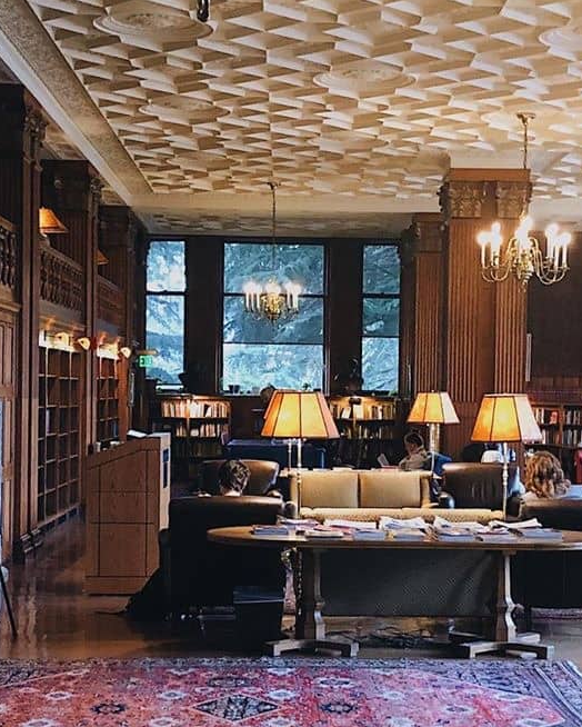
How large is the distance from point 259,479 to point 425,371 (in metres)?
10.4

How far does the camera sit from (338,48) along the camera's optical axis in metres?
10.8

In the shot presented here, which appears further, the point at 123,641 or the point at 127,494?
the point at 127,494

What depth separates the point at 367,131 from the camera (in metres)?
14.6

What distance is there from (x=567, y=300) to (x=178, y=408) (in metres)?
6.83

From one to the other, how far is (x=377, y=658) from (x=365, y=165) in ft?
31.6

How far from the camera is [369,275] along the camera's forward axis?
970 inches

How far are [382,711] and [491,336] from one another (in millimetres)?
9794

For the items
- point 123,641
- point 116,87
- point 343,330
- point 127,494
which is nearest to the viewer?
point 123,641

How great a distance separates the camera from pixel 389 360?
80.9ft

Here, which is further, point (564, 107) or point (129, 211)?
point (129, 211)

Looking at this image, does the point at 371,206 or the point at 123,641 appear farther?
the point at 371,206

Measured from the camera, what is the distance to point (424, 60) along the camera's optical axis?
11340mm

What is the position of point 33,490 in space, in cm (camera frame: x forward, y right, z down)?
(1320, -251, 124)

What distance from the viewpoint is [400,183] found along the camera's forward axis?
730 inches

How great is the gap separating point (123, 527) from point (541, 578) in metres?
3.08

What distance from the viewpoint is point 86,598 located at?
10148 millimetres

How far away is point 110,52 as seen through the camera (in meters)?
10.9

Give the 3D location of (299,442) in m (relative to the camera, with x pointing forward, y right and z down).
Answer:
(8.87, 0.05, 0.51)

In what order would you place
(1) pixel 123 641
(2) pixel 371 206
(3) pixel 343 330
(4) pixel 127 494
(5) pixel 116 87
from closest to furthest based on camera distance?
(1) pixel 123 641
(4) pixel 127 494
(5) pixel 116 87
(2) pixel 371 206
(3) pixel 343 330

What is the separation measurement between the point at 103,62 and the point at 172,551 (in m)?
4.43

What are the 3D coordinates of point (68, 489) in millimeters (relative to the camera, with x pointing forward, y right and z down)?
(16621, -2729, 1539)

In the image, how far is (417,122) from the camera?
14105 mm
